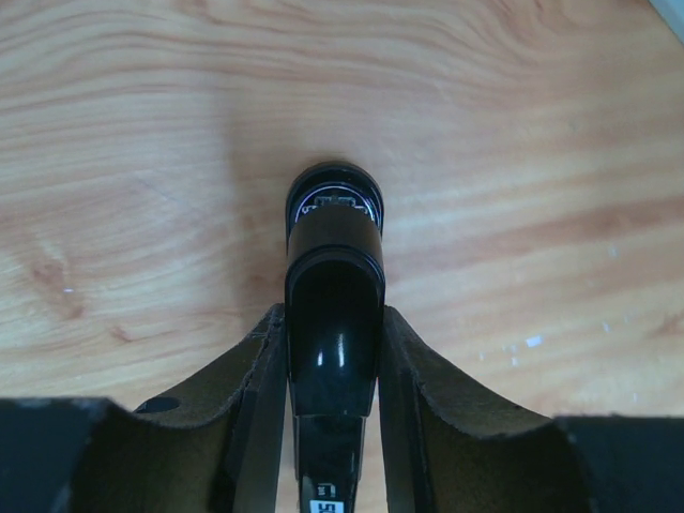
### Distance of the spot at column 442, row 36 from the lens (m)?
0.167

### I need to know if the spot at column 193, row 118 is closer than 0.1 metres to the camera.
No

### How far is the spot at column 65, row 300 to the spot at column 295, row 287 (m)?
0.109

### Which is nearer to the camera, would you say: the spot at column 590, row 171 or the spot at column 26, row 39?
spot at column 26, row 39

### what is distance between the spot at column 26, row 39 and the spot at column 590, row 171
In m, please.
0.214

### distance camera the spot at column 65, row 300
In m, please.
0.177

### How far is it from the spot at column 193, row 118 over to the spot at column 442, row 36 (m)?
0.094

